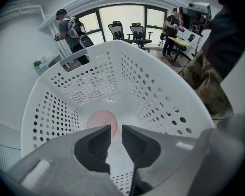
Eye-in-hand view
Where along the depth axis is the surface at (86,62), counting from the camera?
Close to 1.26 m.

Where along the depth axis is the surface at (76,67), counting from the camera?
Close to 1.78 m.

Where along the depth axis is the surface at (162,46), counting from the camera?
Close to 2.16 m.

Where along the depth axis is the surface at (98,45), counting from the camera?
Close to 0.13 m.

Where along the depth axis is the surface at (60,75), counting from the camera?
Close to 0.14 m.

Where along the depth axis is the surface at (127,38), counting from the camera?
Close to 1.89 m.

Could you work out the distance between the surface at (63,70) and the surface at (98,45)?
0.13 m or so.

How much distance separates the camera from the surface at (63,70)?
About 0.13 m from the camera.

